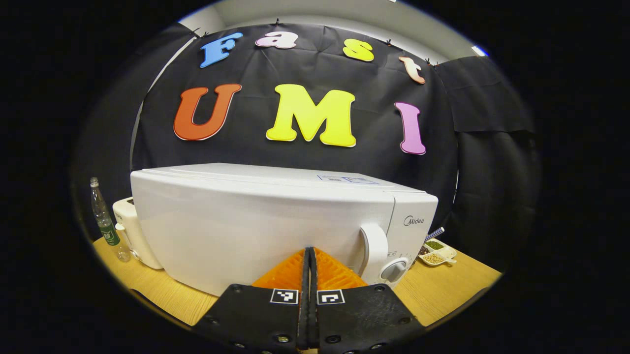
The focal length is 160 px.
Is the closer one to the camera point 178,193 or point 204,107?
point 178,193

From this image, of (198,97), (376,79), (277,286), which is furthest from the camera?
(376,79)

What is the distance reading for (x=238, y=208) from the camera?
11.9 centimetres

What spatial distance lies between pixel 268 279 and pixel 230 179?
10.3 cm

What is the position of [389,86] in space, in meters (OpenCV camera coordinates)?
(0.370, -0.511, 0.565)

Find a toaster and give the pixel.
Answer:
(129, 231)

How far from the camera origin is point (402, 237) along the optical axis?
0.448 feet

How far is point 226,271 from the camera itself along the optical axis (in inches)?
4.96

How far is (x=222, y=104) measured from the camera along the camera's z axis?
48.1cm

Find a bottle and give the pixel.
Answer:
(104, 221)

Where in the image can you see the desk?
[442,287]

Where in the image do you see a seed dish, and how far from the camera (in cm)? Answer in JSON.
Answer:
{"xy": [435, 250], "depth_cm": 30.8}

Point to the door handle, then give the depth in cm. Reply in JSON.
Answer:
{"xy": [374, 248], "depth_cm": 11.2}

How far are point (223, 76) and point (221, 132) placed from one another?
1.059 ft

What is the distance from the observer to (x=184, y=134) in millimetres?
447

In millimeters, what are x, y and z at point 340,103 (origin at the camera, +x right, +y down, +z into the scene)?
(114, -351, 563)

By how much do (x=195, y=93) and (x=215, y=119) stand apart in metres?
0.216

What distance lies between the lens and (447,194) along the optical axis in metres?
0.613

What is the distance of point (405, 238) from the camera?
13.7cm

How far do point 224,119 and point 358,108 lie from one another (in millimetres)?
535

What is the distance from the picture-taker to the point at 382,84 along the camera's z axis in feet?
1.856

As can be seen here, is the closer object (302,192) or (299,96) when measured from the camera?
(302,192)

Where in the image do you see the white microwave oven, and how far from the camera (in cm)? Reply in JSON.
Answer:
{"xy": [256, 221], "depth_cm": 12.2}
